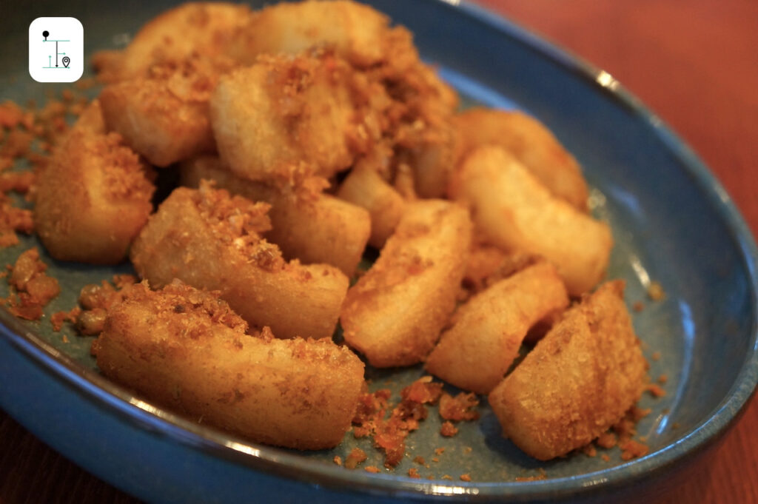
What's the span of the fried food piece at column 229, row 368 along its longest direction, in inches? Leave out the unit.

2.4

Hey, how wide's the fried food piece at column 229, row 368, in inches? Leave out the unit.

1.0

